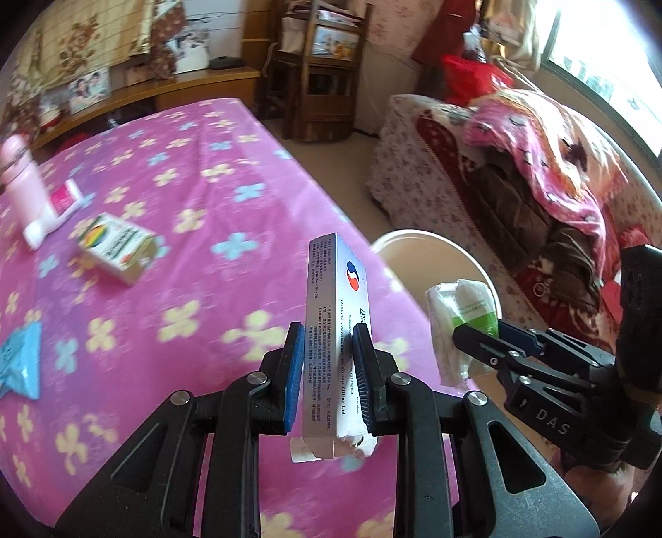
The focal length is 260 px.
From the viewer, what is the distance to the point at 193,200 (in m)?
0.280

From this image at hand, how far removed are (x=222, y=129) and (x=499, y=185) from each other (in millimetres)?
637

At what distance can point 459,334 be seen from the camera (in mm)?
152

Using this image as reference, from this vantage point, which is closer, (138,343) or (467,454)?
(467,454)

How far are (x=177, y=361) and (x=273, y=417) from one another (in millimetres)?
149

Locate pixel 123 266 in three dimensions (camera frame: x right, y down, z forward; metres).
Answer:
(-0.187, -0.004, 0.179)

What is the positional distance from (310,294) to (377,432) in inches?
3.08

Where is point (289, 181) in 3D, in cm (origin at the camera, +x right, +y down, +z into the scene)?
(-5.2, -12.3, 33.3)

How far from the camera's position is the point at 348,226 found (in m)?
0.297

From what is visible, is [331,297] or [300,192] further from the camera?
[300,192]

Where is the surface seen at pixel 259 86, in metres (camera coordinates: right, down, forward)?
(-0.437, -1.182, 1.285)

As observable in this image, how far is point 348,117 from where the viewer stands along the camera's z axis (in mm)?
1301

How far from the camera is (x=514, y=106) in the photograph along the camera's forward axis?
1.464ft

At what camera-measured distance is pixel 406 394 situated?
7.1cm

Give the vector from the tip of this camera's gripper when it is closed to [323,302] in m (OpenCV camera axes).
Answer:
(-0.002, -0.019, -0.005)

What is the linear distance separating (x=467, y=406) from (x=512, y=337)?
0.414 feet

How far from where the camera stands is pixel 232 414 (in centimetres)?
6.1

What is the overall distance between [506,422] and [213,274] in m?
0.240

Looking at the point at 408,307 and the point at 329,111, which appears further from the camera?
the point at 329,111

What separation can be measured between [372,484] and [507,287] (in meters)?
0.644

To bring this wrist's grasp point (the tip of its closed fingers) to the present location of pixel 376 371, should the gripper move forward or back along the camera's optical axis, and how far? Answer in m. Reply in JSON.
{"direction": "back", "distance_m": 0.046}

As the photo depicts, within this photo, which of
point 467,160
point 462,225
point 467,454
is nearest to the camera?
point 467,454

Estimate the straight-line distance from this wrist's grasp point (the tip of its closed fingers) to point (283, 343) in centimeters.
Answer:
8.1

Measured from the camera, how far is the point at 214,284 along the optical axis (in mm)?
219

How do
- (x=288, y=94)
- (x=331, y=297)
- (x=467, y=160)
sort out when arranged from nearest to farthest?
1. (x=331, y=297)
2. (x=467, y=160)
3. (x=288, y=94)

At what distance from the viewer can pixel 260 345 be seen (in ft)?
0.638

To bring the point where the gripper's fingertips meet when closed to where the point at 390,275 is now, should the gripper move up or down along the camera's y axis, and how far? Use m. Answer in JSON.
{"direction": "up", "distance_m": 0.029}
